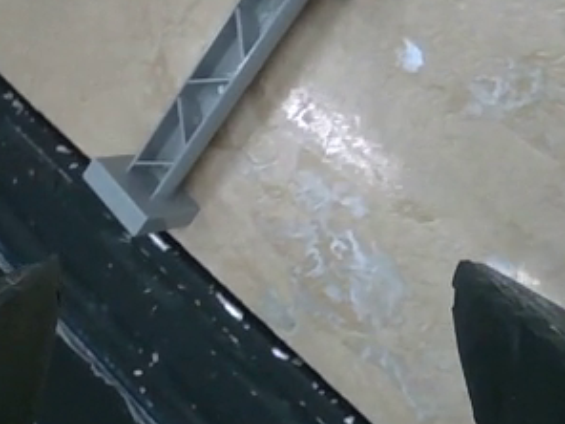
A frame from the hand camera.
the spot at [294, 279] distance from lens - 266 mm
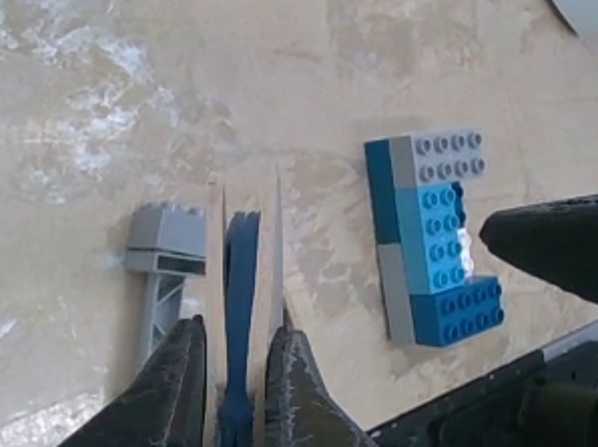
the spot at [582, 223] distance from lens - 194 mm
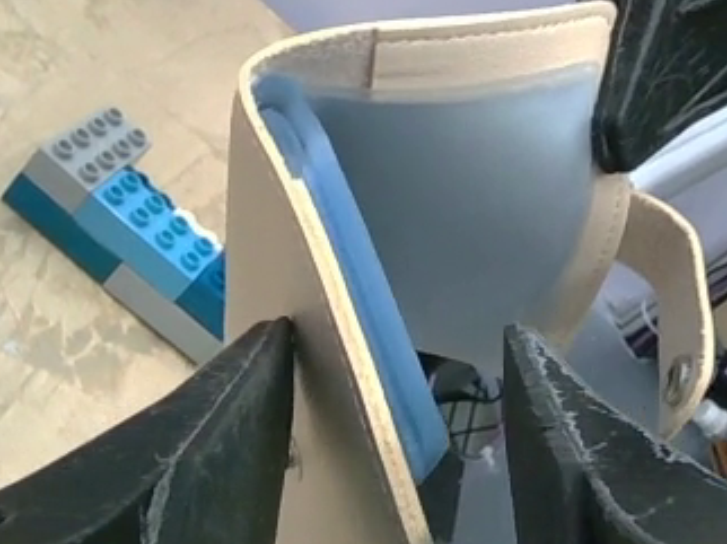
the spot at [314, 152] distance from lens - 136 mm
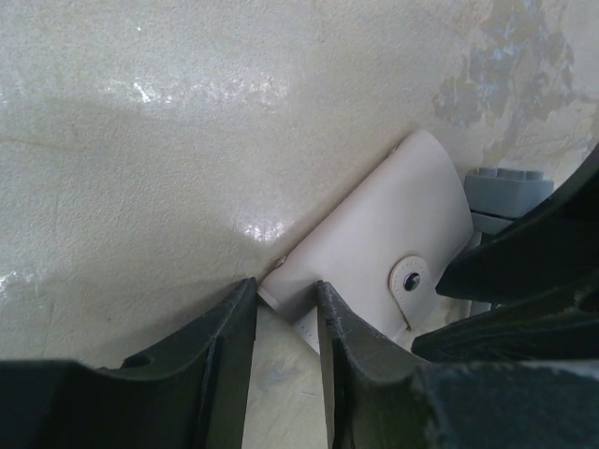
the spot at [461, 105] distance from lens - 189 mm
